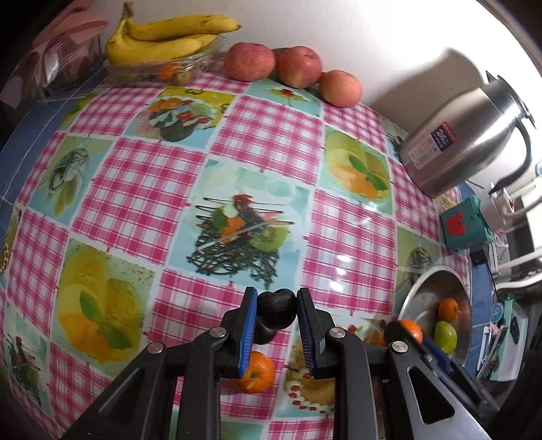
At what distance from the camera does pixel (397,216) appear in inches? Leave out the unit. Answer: 9.8
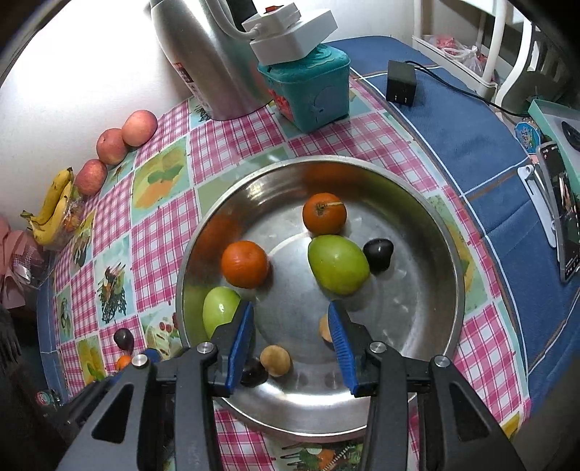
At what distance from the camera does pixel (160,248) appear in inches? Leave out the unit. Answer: 9.2
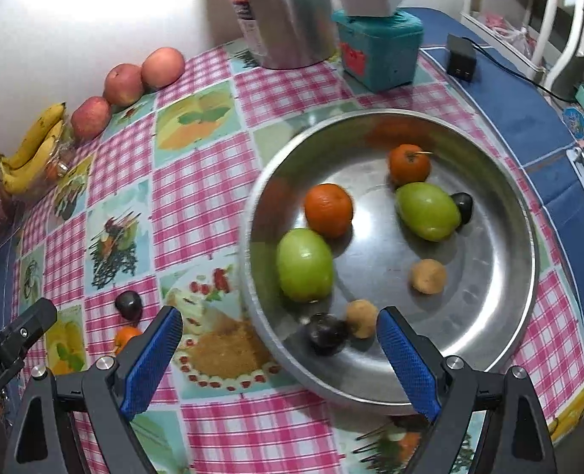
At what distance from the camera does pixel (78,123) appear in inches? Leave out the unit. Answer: 11.5
